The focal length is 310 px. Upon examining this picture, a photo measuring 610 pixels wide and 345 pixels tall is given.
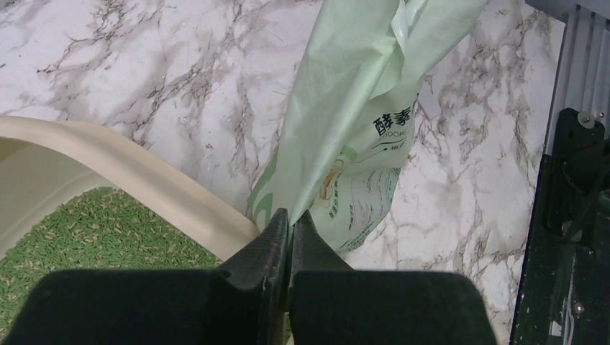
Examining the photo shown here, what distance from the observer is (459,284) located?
0.034 metres

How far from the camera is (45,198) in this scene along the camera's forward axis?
31.4 centimetres

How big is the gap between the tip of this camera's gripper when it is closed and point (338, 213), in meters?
0.055

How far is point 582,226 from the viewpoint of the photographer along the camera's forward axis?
1.367 ft

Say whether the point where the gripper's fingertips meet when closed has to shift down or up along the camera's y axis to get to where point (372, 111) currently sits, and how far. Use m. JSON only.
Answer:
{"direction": "up", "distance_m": 0.055}

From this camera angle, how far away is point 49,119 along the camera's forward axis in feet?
1.104

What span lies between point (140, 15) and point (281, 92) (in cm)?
20.2

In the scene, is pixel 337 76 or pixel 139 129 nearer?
pixel 337 76

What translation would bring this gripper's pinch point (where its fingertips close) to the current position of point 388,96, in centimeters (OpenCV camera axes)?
(5.0, -6.1, 1.7)

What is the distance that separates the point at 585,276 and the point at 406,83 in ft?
1.420

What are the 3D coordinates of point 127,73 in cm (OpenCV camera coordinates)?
(-21.3, -12.2, 36.6)

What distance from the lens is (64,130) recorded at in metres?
0.198

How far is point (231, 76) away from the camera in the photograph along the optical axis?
0.388 meters

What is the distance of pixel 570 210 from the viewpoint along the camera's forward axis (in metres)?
0.420

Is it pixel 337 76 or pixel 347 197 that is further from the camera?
pixel 347 197

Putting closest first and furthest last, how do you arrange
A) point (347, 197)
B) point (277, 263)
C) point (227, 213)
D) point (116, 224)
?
point (277, 263) → point (347, 197) → point (227, 213) → point (116, 224)

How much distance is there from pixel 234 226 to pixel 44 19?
0.359 meters

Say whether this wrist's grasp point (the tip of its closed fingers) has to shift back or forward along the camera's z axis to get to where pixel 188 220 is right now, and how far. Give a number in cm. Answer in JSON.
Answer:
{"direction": "forward", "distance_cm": 4.9}

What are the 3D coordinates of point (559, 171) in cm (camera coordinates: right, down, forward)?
(35.6, -0.7, 43.6)

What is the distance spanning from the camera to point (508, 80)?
1.539 ft

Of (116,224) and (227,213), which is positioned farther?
(116,224)

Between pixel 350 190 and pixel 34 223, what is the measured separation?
0.319 meters

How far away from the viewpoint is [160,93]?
367mm

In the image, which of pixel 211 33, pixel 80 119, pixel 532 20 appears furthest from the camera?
pixel 532 20

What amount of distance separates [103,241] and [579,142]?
631 mm

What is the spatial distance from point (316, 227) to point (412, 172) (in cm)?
25.9

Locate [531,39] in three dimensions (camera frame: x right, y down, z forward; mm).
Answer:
(365, -223, 501)
